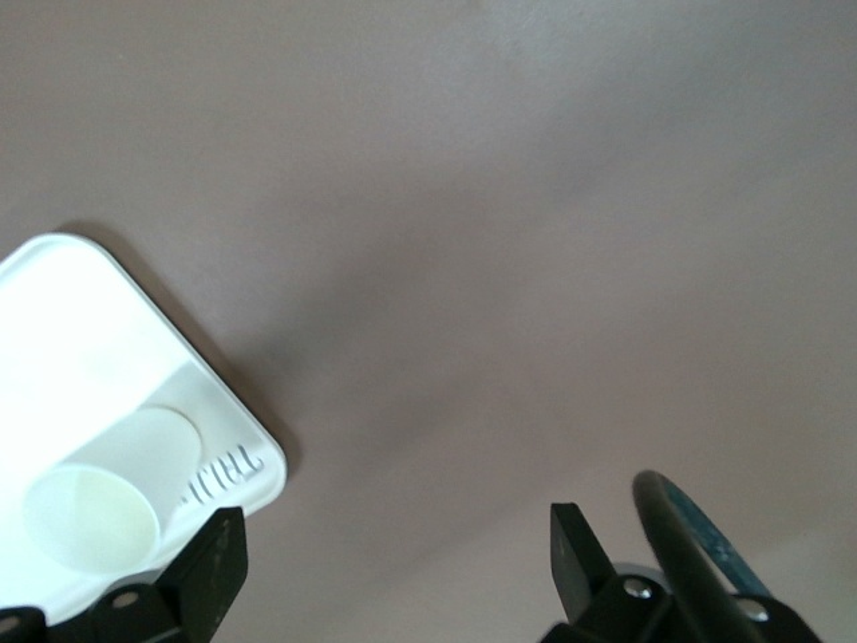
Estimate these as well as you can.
### Turning the image 90 degrees clockwise, in which half would the cup land, bottom or top?
top

### Does the cup appear somewhere other than right of the photo's centre?
yes

### Gust hitting the tray near (90,354) on its outward-facing side: would it move left or right in the photo?
right

### Which half of a non-mirrored copy of this photo contains the part of the tray near (90,354), right or left?
left

